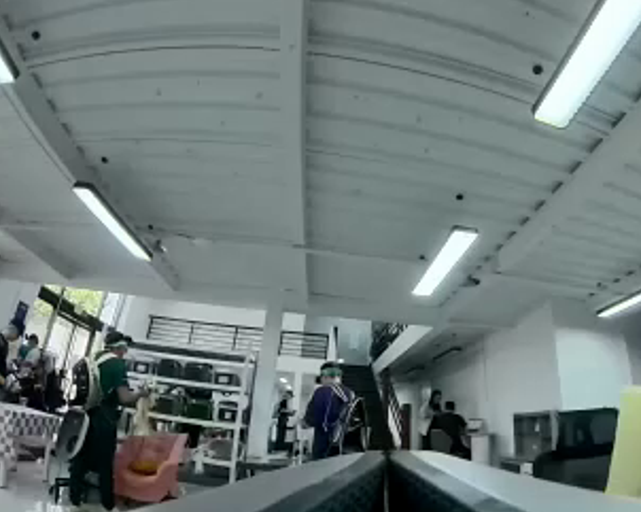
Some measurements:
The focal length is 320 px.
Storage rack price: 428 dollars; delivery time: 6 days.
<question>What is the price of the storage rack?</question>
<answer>428 dollars</answer>
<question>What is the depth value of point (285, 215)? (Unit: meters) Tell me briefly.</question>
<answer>2.89 m.</answer>
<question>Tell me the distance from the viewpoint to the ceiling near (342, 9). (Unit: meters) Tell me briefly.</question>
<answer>Roughly 1.36 m.</answer>
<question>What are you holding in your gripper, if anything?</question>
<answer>Nothing visible</answer>
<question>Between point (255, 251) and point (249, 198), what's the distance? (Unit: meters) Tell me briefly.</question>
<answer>The distance is about 0.88 m.</answer>
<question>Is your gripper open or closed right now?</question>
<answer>Your gripper looks closed.</answer>
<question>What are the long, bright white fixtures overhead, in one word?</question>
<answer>Lights</answer>
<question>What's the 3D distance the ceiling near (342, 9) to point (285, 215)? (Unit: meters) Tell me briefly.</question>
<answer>It comes to 1.77 m.</answer>
